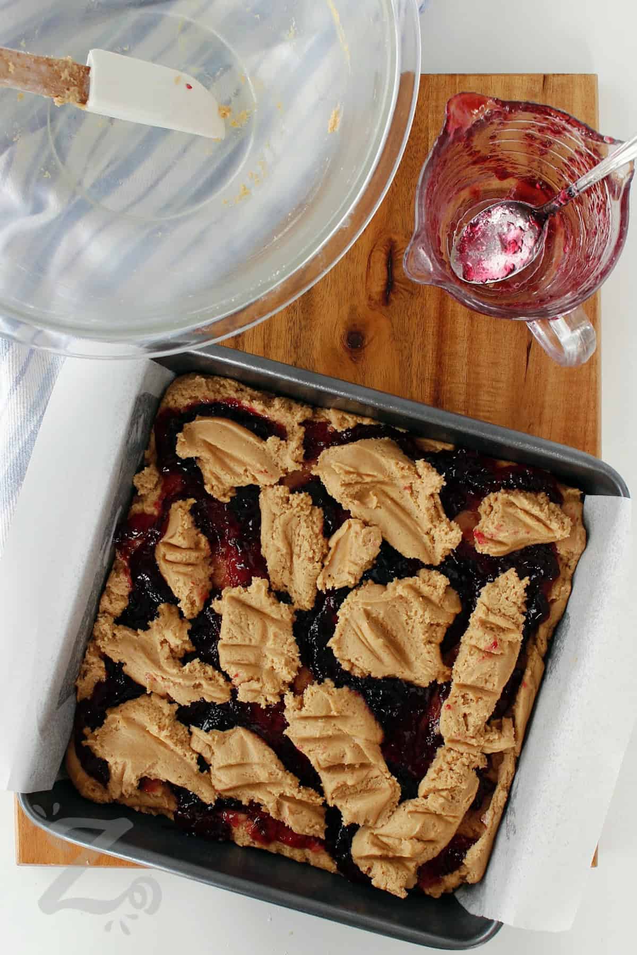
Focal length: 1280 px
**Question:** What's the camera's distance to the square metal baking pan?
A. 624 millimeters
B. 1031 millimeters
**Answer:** A

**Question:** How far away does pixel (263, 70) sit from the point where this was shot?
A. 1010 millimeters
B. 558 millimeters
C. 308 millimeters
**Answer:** B

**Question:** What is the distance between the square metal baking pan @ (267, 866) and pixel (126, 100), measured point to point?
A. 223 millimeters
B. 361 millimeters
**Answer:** B

